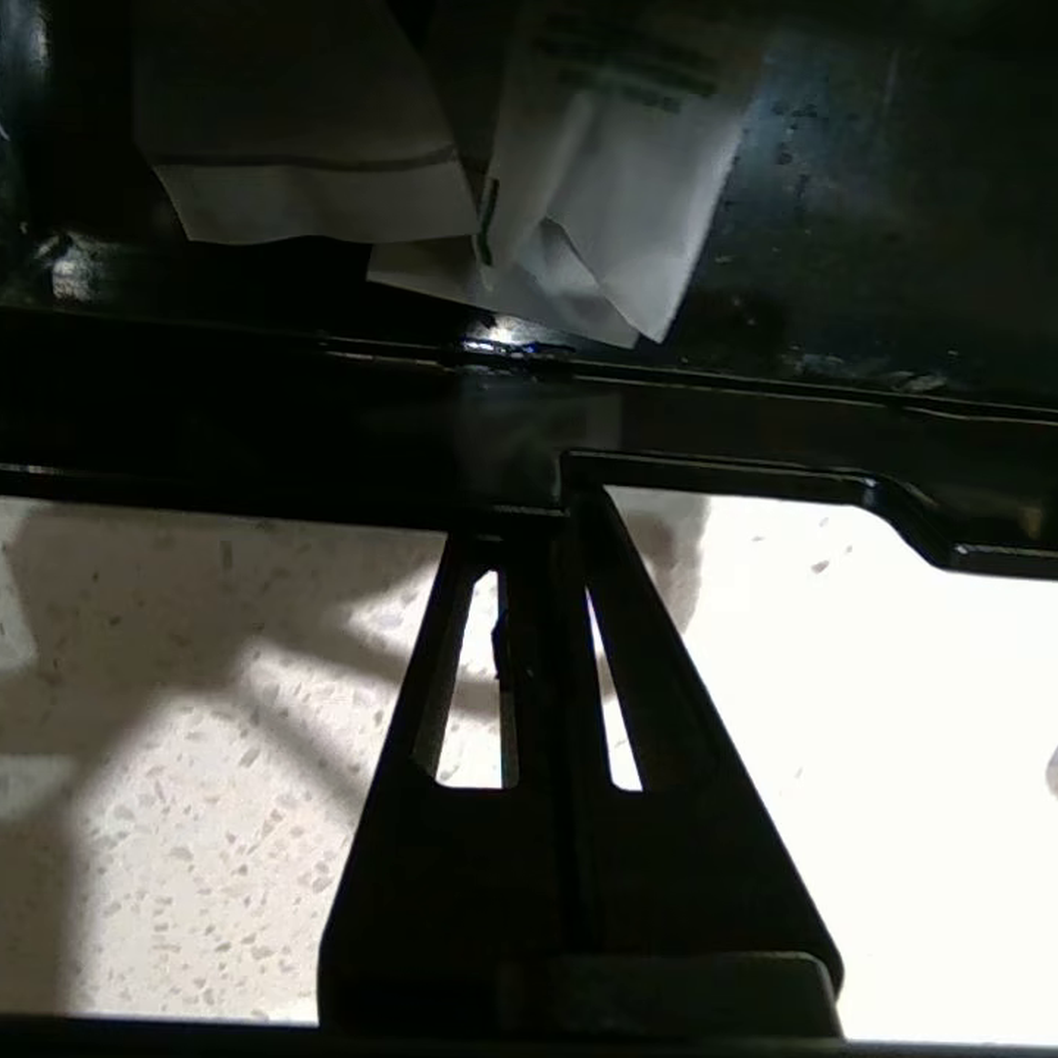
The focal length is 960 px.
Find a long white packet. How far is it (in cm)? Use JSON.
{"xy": [293, 137], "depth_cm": 12.6}
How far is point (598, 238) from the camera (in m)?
0.129
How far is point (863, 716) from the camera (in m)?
0.202
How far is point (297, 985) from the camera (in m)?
0.233
